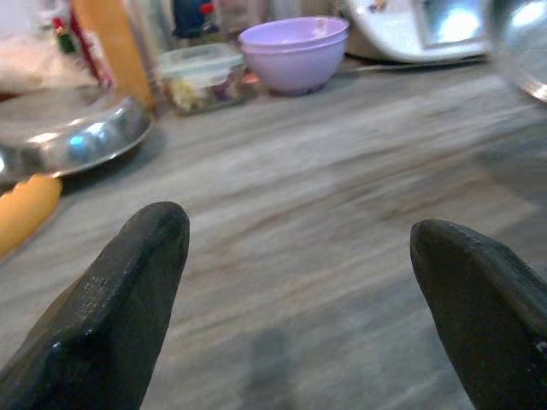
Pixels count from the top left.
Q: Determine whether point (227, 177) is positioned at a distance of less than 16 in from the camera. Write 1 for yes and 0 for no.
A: 1
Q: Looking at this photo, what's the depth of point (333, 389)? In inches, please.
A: 5.2
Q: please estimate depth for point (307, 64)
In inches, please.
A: 16.2
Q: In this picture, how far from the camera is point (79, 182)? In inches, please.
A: 12.1
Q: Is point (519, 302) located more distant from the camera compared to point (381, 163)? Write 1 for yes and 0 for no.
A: 0
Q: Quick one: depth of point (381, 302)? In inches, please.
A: 6.4
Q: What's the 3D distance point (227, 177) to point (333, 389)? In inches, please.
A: 7.4
